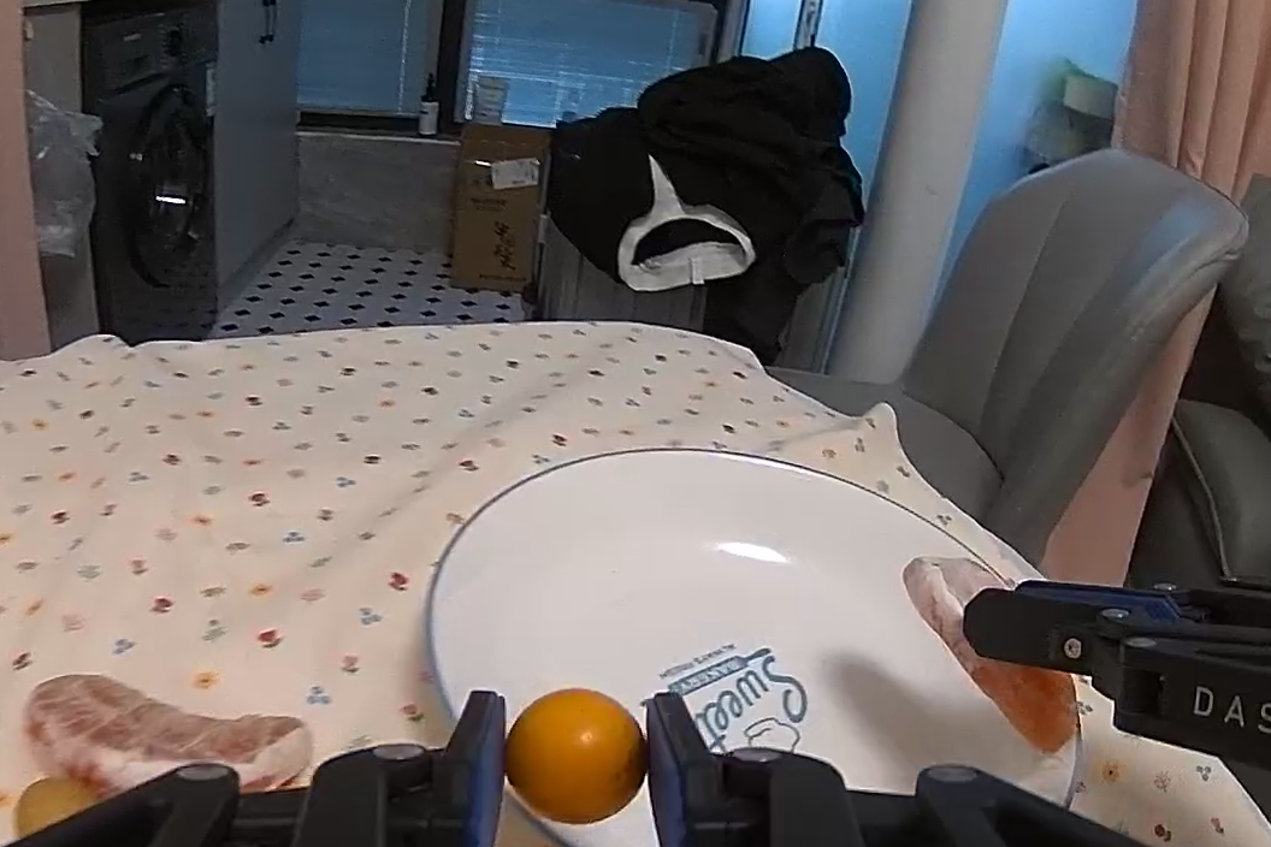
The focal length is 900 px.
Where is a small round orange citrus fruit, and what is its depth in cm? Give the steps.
Pixel: (573, 759)
Edge pixels: (575, 688), (575, 823)
Size in pixels = 823 - 688 = 135 px
Real size ≈ 2.2 cm
Distance from the camera = focal length · real size / size in pixels = 900 · 2.2 / 135 = 14.7 cm
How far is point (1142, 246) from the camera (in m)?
0.84
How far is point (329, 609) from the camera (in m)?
0.29
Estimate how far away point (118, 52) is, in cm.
130.0
